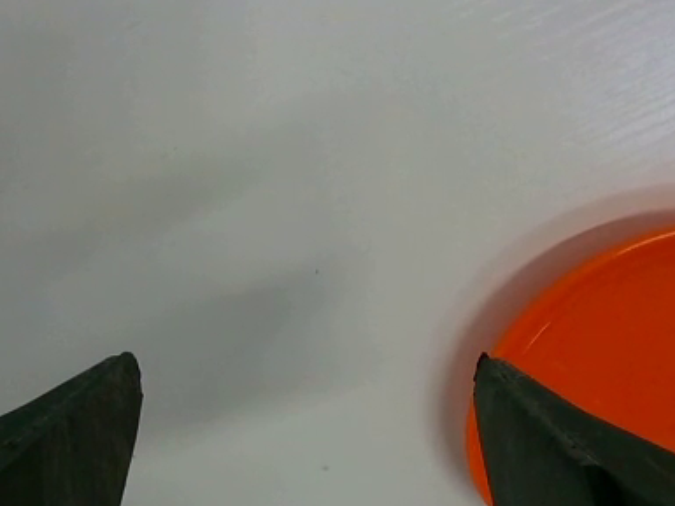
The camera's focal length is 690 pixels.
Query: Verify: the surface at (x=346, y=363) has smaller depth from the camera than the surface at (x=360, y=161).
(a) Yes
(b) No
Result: b
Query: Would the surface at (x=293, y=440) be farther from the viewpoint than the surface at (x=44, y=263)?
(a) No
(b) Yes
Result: b
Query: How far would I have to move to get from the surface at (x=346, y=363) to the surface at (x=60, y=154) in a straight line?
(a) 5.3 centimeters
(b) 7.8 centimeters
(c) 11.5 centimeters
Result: c
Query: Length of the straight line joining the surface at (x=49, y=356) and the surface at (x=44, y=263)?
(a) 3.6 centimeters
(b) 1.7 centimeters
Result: a
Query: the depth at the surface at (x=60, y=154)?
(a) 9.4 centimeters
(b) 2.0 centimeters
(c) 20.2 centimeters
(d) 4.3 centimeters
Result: c
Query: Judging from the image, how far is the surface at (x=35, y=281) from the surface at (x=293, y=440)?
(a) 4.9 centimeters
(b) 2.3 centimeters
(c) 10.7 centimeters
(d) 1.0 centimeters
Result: c
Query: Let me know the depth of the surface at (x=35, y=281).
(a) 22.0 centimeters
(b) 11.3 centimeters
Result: a
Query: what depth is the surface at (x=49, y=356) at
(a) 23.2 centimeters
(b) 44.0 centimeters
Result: a
